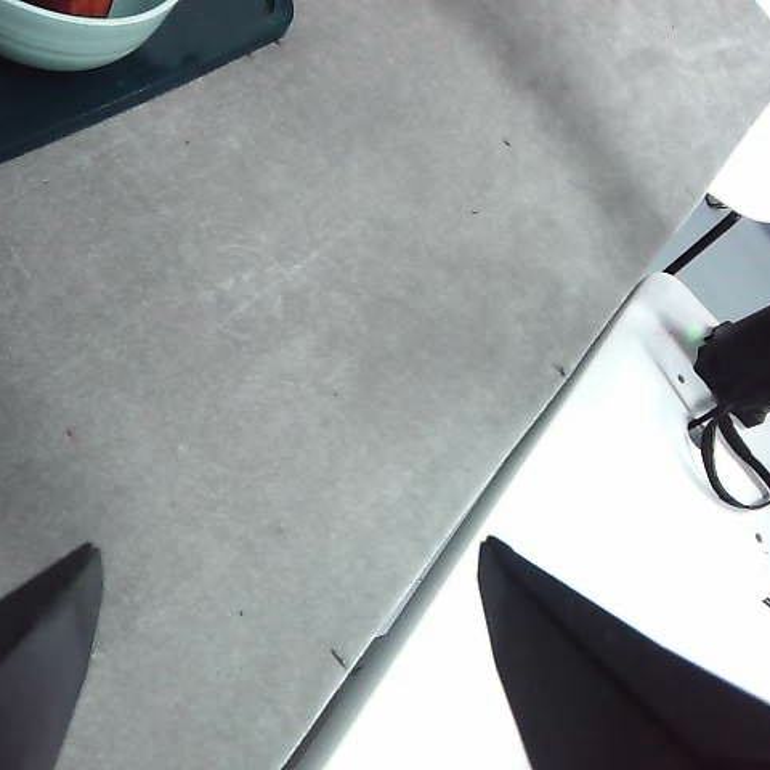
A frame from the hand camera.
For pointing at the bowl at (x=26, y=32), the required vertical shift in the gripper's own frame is up.
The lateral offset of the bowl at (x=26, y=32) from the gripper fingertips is 10.5 cm left.
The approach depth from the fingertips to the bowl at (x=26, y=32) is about 21.1 cm.
